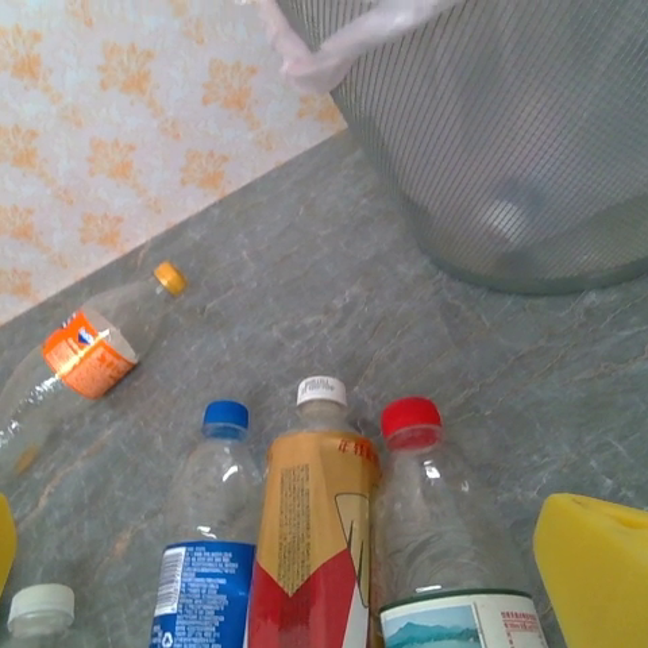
If I wanted my jaws lined up with the red-capped bottle @ 436,527, how far would I slide sideways? [millimetres]
Answer: 74 mm right
From the wrist cam's point of view, where is the blue-label bottle @ 207,554 relative to the gripper's aim, horizontally and vertically? [millimetres]
Answer: 36 mm left, then 166 mm down
how far the orange-red bottle @ 315,540 from gripper fingers
[millimetres]
Answer: about 168 mm
Give me the depth of the blue-label bottle @ 207,554. [millimetres]
Answer: about 284 mm
Along the approach vector, what's the offset from the TCP to the red-capped bottle @ 436,527? [millimetres]
Answer: about 104 mm
